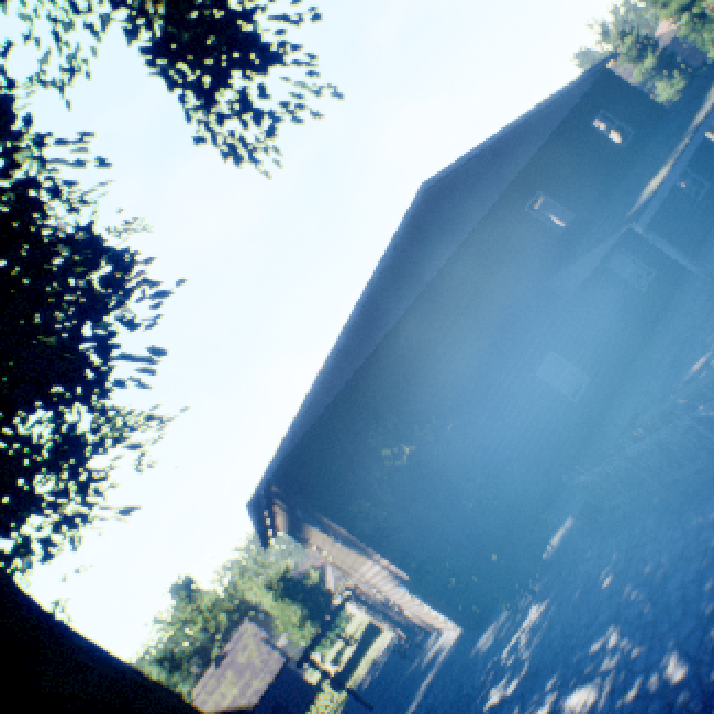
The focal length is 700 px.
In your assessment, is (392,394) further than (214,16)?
Yes

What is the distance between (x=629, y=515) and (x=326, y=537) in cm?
1195

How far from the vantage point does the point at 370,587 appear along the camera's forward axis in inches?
1056

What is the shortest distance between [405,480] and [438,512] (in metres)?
1.04

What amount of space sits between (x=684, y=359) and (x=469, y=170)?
35.9 feet

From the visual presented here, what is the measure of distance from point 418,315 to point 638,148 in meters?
11.4

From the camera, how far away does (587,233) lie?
22.0 meters

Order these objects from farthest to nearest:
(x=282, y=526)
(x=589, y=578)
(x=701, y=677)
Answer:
(x=282, y=526), (x=589, y=578), (x=701, y=677)

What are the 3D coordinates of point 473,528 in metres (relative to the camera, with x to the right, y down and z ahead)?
(2.53, 3.60, 14.83)

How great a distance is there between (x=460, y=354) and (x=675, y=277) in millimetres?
8585

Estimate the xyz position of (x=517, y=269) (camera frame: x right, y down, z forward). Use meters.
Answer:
(5.41, -2.94, 22.77)

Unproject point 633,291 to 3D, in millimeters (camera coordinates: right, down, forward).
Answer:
(9551, -2263, 22814)

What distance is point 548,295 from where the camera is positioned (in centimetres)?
2251

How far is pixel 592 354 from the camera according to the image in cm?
2186

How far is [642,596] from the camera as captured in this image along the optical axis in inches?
402

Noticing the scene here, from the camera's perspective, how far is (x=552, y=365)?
1204 inches

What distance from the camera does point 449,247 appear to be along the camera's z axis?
22867mm

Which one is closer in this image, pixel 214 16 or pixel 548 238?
pixel 214 16

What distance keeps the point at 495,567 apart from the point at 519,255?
1140 cm

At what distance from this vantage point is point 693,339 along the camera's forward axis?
16.8 metres

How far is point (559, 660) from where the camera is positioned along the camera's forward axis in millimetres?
11934

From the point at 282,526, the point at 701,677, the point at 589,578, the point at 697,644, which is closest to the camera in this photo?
the point at 701,677

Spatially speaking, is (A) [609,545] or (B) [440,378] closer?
(A) [609,545]
